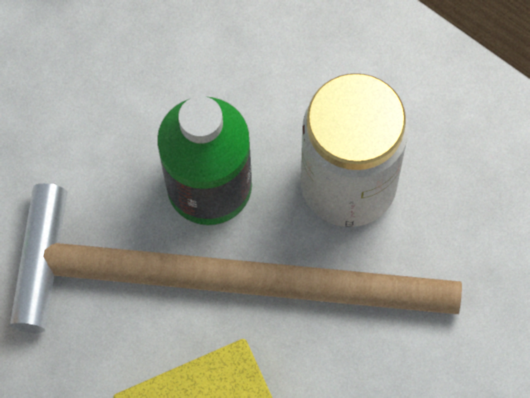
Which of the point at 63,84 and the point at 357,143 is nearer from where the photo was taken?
the point at 357,143

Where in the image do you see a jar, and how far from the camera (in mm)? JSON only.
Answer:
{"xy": [353, 149], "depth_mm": 1021}

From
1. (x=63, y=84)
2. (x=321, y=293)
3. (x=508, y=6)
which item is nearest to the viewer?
(x=321, y=293)

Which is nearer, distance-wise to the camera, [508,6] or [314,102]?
[314,102]

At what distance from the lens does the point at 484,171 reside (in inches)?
45.46

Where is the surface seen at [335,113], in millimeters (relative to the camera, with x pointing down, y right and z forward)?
(-60, 49, 1031)

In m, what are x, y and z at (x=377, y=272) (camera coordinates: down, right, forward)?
(0.056, 0.085, 1.127)

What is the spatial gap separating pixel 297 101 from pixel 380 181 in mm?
149

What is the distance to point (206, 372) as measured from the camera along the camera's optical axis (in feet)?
3.52

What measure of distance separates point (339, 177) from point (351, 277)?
0.315 ft

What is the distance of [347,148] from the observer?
40.22 inches

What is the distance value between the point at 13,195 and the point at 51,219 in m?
0.05

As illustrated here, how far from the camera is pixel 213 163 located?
3.435 ft

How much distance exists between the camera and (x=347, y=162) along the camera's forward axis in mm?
1020

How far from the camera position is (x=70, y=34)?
1.20 meters

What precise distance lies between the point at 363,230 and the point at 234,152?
0.14 metres

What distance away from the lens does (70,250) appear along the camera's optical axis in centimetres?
111.0

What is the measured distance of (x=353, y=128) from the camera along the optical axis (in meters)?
1.03
